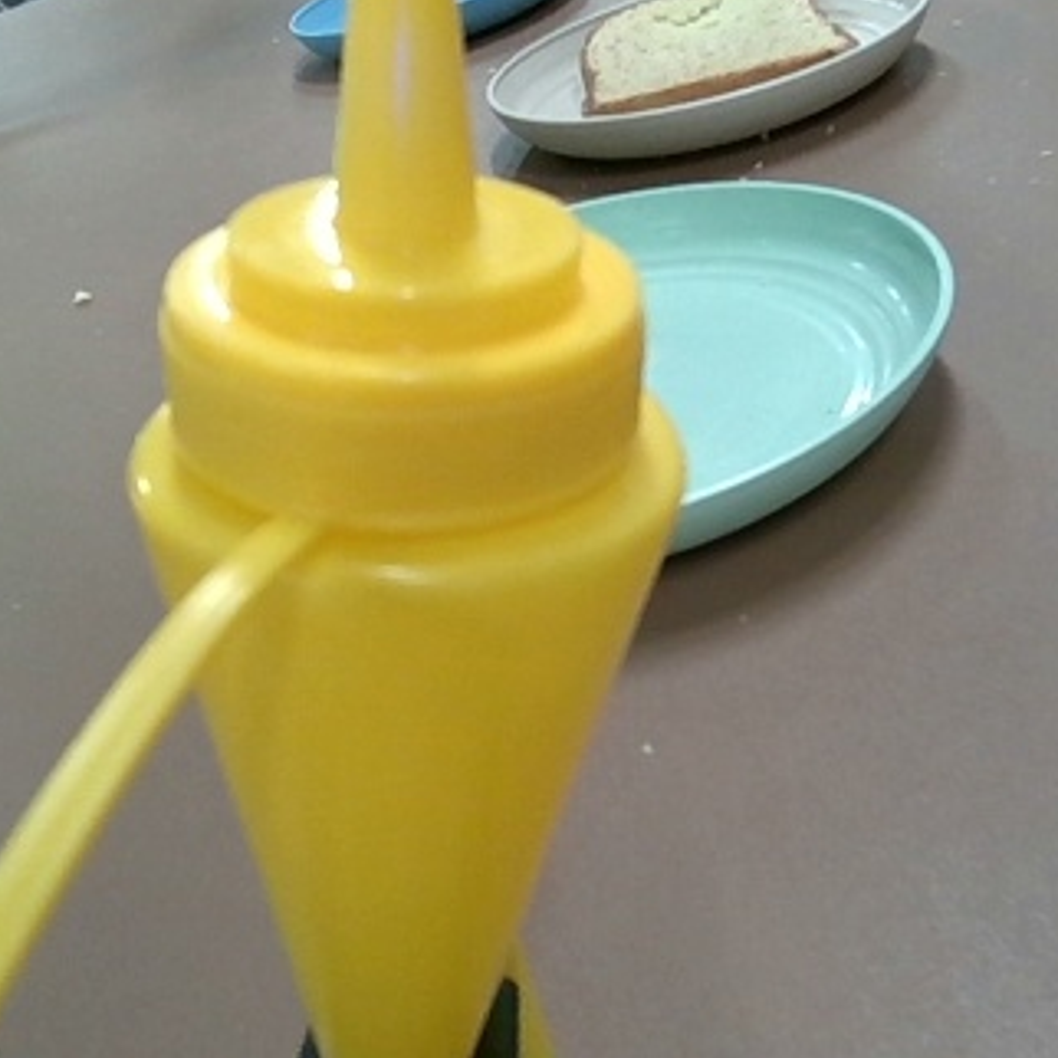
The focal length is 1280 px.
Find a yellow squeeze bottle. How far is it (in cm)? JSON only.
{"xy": [405, 343], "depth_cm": 7.9}
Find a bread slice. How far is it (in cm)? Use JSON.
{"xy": [734, 31], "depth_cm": 56.7}
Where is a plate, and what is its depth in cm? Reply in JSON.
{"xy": [543, 119], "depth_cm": 52.7}
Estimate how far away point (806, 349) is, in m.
0.357
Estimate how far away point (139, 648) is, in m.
0.338
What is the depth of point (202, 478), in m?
0.085
